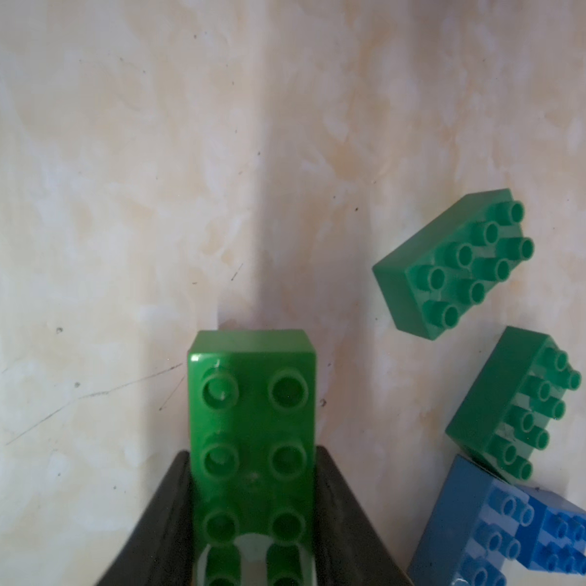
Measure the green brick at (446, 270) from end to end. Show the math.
True span: about 6.8 cm
Endpoints: (391, 313), (524, 211)
Span in pixels = sqrt((524 - 391)^2 + (313 - 211)^2) = 168 px
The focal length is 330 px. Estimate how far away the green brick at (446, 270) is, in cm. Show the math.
Distance from the camera = focal length * true span / span in pixels = 330 * 6.8 / 168 = 13.4 cm
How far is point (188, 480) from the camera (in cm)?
8.1
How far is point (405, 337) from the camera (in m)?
0.151
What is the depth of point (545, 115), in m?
0.172
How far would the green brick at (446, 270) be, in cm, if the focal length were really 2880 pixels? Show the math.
Distance from the camera = focal length * true span / span in pixels = 2880 * 6.8 / 168 = 116.6 cm
